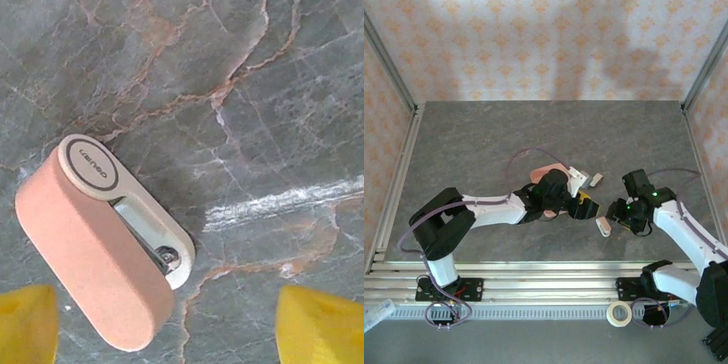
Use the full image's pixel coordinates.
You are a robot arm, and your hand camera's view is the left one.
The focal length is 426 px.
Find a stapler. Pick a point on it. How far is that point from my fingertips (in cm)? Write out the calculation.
Where the fingertips would meet: pixel (167, 306), depth ≈ 9.3 cm
Stapler: pixel (102, 241), depth ≈ 12.4 cm
Forward = object depth − fingertip depth = 12.4 − 9.3 = 3.1 cm
Right of the fingertips ≈ -1.9 cm
Down from the fingertips ≈ -0.7 cm
Distance = √(forward² + right² + down²) = √(3.1² + (-1.9)² + (-0.7)²) = 3.7 cm
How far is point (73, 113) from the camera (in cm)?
15.2
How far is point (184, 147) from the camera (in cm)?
14.5
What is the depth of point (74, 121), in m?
0.153
